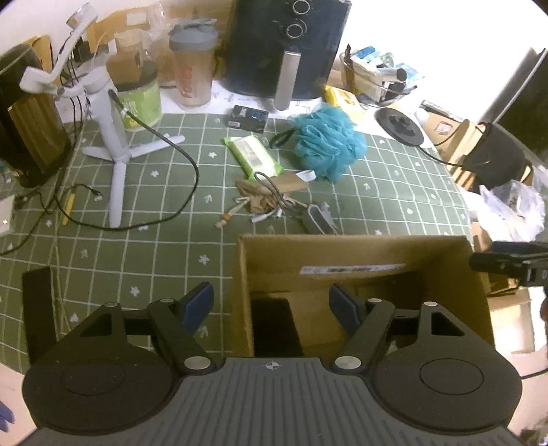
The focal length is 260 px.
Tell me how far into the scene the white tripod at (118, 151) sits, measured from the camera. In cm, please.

33.9 centimetres

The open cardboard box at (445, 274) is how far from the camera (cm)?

26.1 centimetres

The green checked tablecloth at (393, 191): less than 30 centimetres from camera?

No

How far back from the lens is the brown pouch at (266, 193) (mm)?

379 millimetres

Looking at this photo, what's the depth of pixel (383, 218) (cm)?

43.8 centimetres

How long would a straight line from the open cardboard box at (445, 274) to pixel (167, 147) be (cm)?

48.6 centimetres

